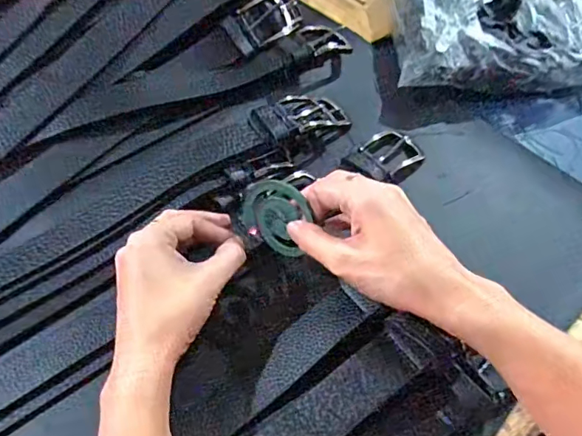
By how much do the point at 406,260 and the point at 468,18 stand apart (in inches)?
12.64

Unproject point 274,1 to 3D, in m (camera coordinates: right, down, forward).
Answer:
(-0.018, -0.228, 0.510)

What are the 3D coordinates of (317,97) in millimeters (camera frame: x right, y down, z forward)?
(28, -128, 515)

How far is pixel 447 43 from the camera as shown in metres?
0.47

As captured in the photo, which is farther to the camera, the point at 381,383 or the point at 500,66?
the point at 500,66

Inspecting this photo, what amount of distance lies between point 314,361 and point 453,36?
1.125 feet

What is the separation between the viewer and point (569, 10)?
496 millimetres

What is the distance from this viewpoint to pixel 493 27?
1.618ft

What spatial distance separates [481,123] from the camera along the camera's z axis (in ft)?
1.59

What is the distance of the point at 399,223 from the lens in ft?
0.96

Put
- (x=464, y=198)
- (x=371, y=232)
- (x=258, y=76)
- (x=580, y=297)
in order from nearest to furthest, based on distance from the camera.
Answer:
(x=371, y=232)
(x=580, y=297)
(x=464, y=198)
(x=258, y=76)

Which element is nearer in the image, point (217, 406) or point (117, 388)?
point (117, 388)

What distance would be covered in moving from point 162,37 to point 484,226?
35.9 cm

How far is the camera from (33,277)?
36.8 cm

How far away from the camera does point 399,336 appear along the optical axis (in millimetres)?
317

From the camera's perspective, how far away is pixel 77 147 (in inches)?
17.11

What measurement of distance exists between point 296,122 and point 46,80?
234 millimetres

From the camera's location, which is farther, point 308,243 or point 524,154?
point 524,154

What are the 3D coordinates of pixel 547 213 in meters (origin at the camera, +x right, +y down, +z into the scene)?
(0.223, -0.004, 0.429)

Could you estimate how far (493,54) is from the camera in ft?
1.56

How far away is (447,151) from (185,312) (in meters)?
0.30

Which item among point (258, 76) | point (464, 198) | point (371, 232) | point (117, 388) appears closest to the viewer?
point (117, 388)

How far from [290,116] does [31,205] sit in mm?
236
